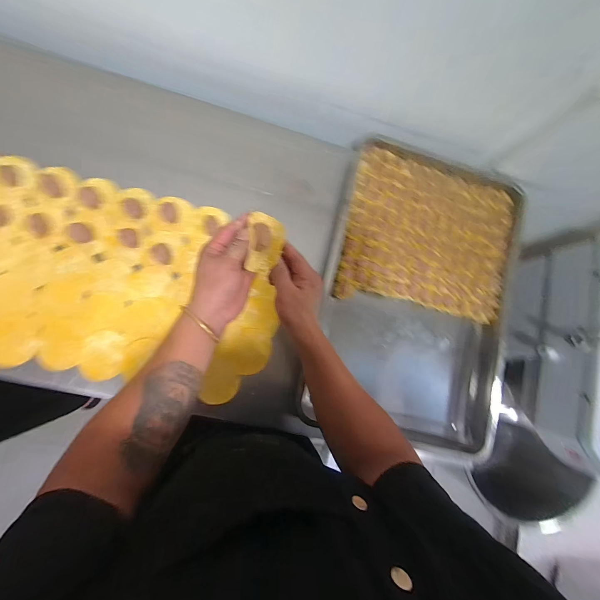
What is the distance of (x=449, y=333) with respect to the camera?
0.608 m

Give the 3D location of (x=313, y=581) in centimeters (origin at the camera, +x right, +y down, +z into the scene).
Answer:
(1.9, 37.4, 38.2)

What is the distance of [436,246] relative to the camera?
1.983 feet

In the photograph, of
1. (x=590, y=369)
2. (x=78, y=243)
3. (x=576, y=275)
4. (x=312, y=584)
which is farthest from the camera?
(x=576, y=275)

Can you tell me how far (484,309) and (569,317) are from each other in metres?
0.231

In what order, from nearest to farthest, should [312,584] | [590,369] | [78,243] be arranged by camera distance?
[312,584], [78,243], [590,369]

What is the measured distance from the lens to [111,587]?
336 mm

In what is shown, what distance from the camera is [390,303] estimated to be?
59.0cm

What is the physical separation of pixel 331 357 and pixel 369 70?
0.692 meters

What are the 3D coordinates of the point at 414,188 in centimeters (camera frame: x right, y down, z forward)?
(24.4, -23.8, 61.2)

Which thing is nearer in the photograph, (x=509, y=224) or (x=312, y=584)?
(x=312, y=584)

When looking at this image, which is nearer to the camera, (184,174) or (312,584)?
(312,584)

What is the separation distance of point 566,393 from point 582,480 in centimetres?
61.6

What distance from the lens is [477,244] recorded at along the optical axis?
60.4 centimetres

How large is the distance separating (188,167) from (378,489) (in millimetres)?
819

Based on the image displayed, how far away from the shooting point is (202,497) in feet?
1.407

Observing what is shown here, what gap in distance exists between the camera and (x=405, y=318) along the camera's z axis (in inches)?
23.38

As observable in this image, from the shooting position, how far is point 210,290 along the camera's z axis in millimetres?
363

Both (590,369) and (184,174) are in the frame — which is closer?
(590,369)

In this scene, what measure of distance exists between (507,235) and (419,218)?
20.1 centimetres

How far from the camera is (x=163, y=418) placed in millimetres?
335

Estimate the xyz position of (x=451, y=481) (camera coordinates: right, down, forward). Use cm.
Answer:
(44.0, 52.5, 83.3)

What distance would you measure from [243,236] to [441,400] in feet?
1.702
